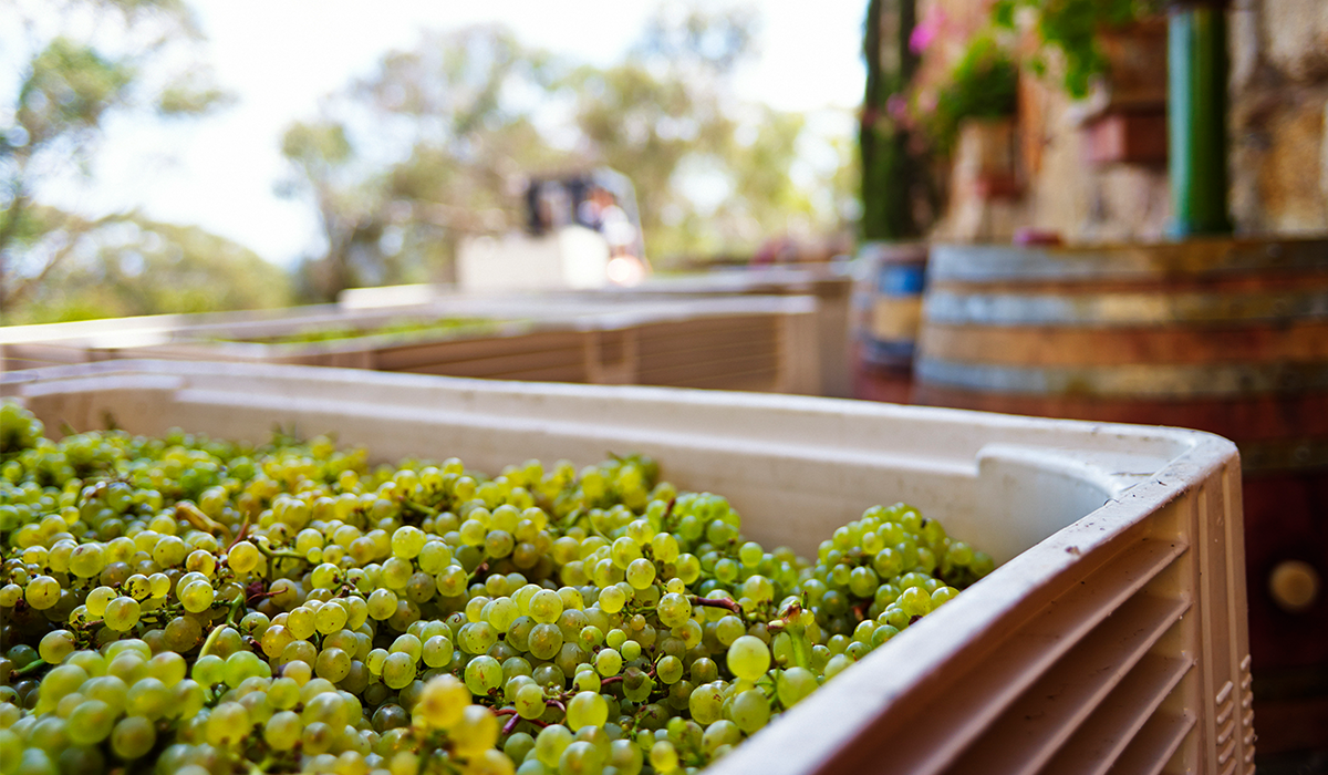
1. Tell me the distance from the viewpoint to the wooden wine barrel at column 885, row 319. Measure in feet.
Measured from the camera, the wooden wine barrel at column 885, row 319 is 12.0ft away.
